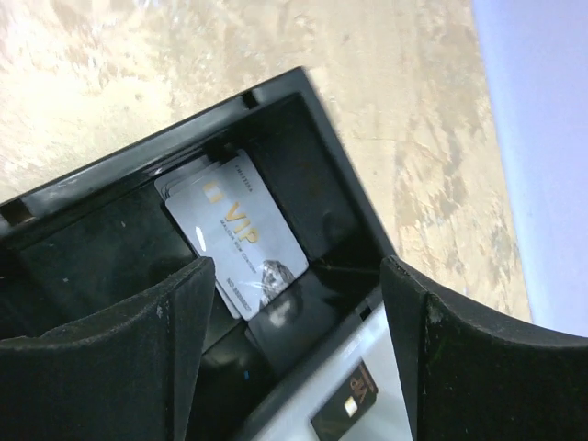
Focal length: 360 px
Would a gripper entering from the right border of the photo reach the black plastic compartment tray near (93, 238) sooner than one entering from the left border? no
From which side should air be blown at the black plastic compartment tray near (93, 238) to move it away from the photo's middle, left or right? right
